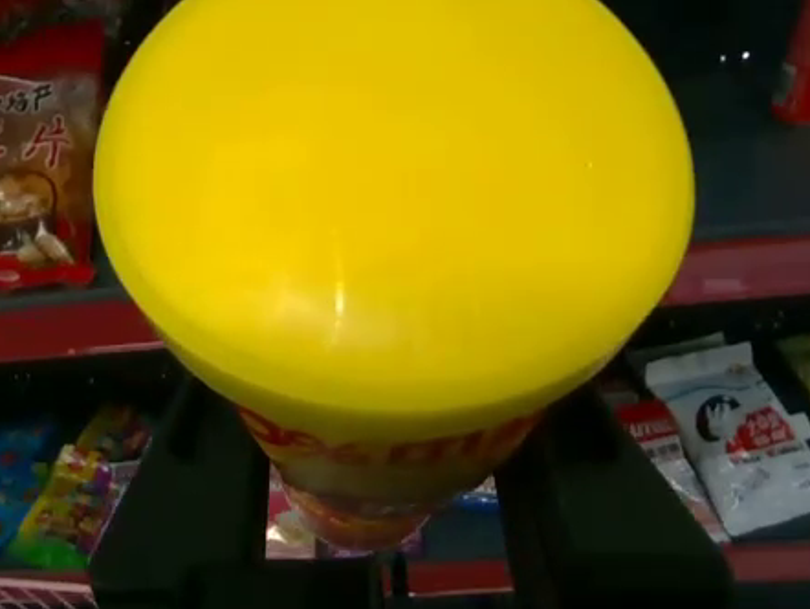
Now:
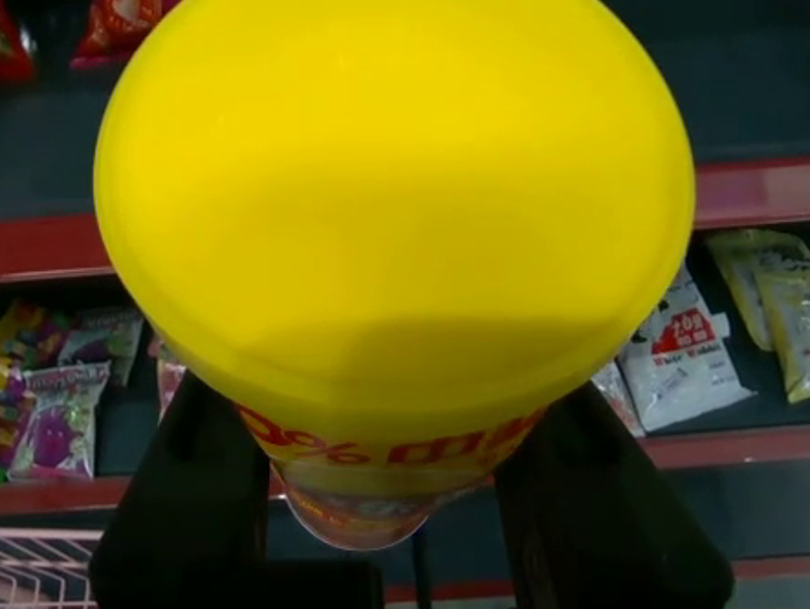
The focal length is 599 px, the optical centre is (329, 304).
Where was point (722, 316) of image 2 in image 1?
[802, 416]
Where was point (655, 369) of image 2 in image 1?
[732, 469]
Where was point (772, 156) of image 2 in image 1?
[784, 231]
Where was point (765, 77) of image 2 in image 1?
[778, 171]
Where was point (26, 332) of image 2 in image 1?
[115, 430]
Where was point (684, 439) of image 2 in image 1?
[775, 546]
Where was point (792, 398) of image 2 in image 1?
out of view
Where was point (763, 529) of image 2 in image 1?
out of view
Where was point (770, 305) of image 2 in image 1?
out of view
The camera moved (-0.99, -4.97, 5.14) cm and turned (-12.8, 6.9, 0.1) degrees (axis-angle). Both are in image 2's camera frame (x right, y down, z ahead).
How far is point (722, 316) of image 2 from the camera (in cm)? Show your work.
Same point in image 1: (802, 416)
Lens distortion: small
Without the rotation = (802, 416) rotated by (12.8, -6.9, -0.1) degrees = (689, 277)
Parallax in y = 277 - 316 = -39 px
Pixels from centre = 277 - 304 = -27 px
Depth = (focal length × move down - pixels from centre × move ahead) / parallax = (599 × (-4.97) - (-27) × 5.14) / (-39) = (-2977.03 - (-138.78)) / (-39) = -2838.25 / (-39) = 72.8 cm
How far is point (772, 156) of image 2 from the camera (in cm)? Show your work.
Same point in image 1: (784, 231)
Lens distortion: small
Without the rotation = (784, 231) rotated by (12.8, -6.9, -0.1) degrees = (698, 100)
Parallax in x = 698 - 772 = -74 px
Pixels from centre = 698 - 329 = 369 px
Depth = (focal length × move right - pixels from centre × move ahead) / parallax = (599 × (-0.99) - 369 × 5.14) / (-74) = (-593.01 - 1896.66) / (-74) = -2489.67 / (-74) = 33.6 cm
